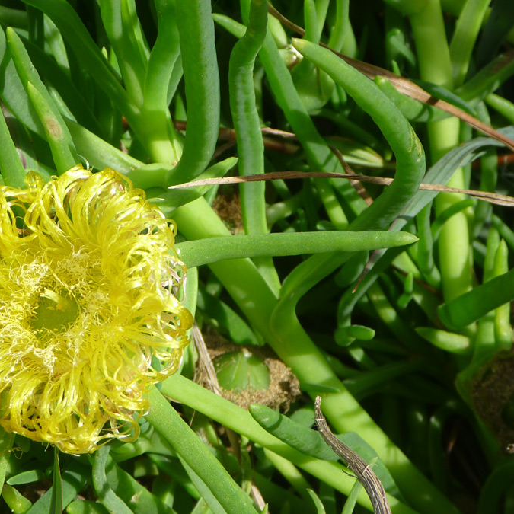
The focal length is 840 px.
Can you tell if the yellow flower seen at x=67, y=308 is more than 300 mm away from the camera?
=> No
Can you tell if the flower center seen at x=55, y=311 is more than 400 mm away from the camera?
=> No
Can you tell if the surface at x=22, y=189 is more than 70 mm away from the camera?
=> Yes
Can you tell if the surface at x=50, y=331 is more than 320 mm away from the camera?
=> No
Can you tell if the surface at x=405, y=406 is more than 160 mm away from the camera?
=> Yes
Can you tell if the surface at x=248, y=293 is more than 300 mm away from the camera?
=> No
